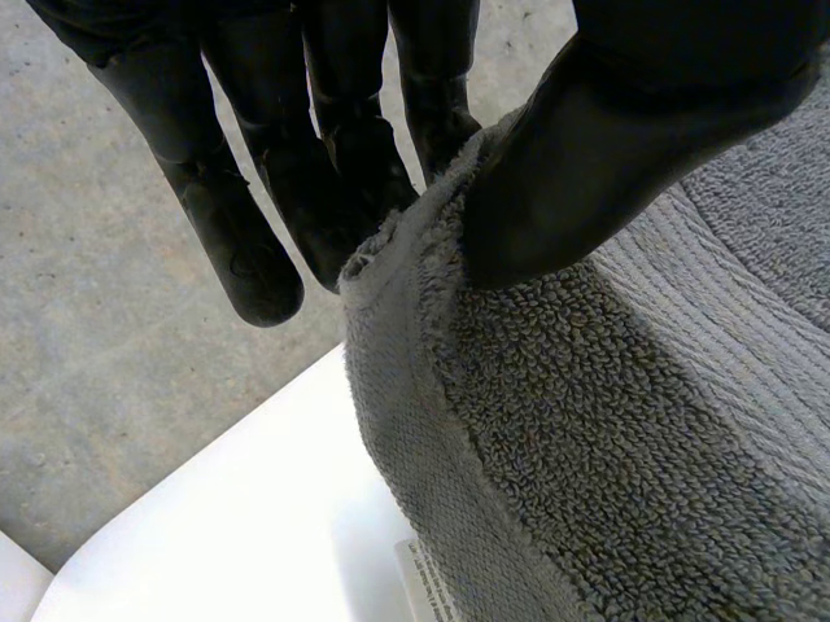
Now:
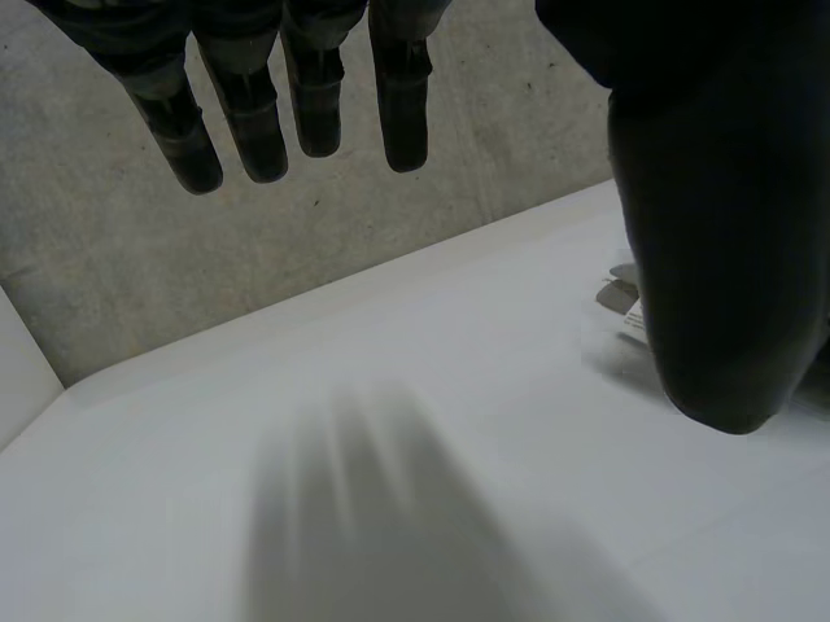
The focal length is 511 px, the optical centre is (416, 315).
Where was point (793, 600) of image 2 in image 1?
out of view
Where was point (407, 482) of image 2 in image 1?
out of view
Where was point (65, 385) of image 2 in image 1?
[53, 569]
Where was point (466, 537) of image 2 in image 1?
out of view
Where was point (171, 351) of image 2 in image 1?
[180, 483]
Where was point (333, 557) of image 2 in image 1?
out of view
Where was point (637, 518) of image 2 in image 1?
out of view
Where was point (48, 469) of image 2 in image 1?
out of view
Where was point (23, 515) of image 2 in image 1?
out of view
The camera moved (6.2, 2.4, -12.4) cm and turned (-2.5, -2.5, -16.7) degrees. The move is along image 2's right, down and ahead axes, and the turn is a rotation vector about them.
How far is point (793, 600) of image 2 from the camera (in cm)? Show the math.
In image 1: out of view, so can't triangulate
Depth by eye: about 12.6 cm
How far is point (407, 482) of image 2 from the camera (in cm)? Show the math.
In image 1: out of view, so can't triangulate
Depth by eye: about 22.0 cm
